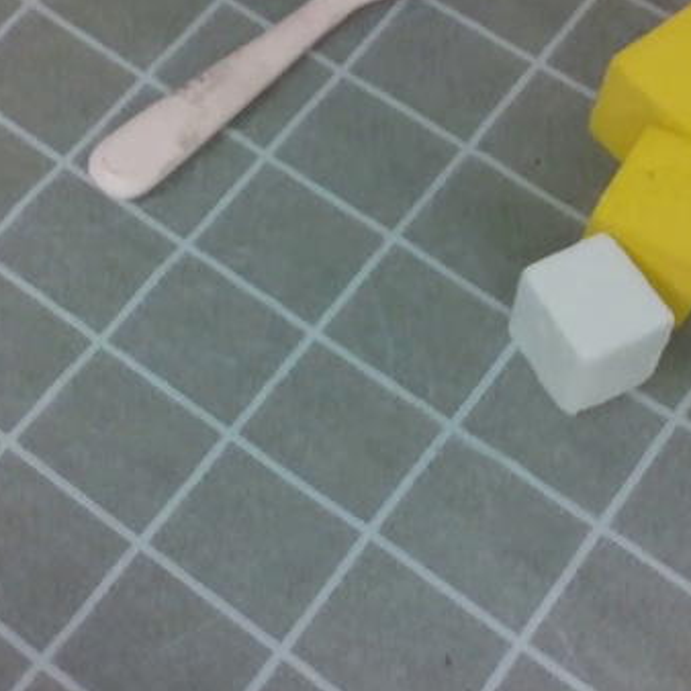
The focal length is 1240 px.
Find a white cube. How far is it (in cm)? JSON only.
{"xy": [589, 321], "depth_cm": 32.9}
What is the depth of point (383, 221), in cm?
37.9
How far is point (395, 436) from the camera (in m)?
0.354
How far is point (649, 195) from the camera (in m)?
0.349
